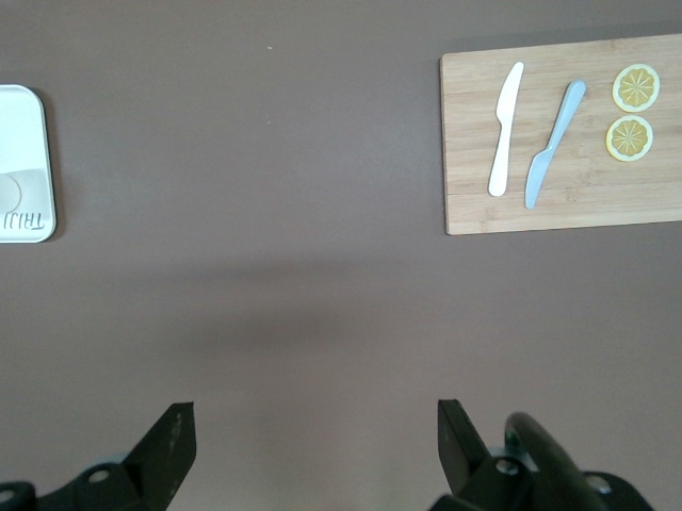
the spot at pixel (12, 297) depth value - 621 millimetres.
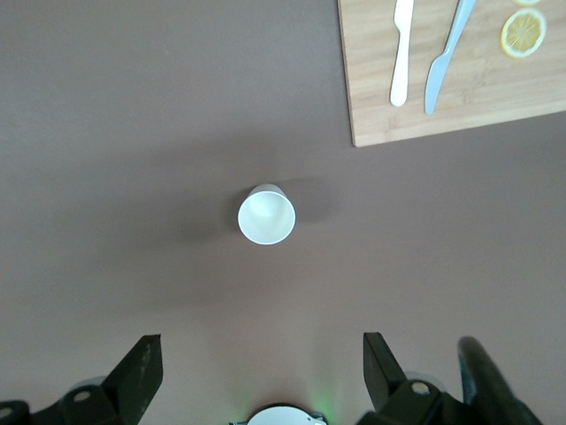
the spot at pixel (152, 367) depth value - 139 millimetres.
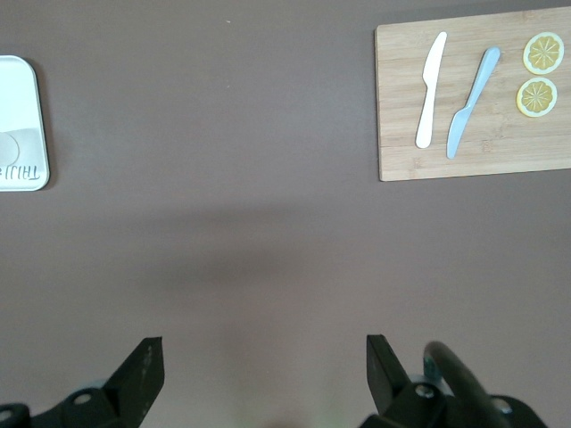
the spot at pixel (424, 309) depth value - 609 millimetres.
